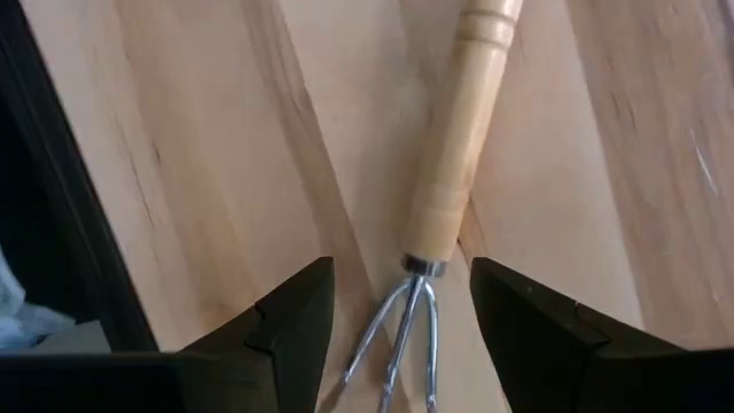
Question: Say how far point (197, 23) is from the wooden-handled metal rake seen at (455, 149). Report lengths in centimeters. Round it. Just the number.
Answer: 11

Question: 15 cm — is the wooden-handled metal rake seen at (455, 149) closer than that to the camera?
Answer: Yes

Question: Work out how far point (197, 23) is from the camera's viewpoint. Report lengths in centimeters. Round it. Just the number.
Answer: 14

Question: I want to know how far point (474, 255) is from the camera. Report lengths in centimeters. Round it. Just the number.
Answer: 13

Question: What's the depth to point (366, 158) (centimeters)? Round it. Just the number.
Answer: 13

Question: Looking at this photo, is point (72, 91) or point (608, 208) farther from where the picture was taken?
Answer: point (72, 91)

Question: Estimate how far from the lens point (546, 247) is. Report lengths in centimeters. Round it. Just the number.
Answer: 13

Question: Need depth of point (443, 320) from the camera. Report lengths in centimeters. Round it. Just the number.
Answer: 14

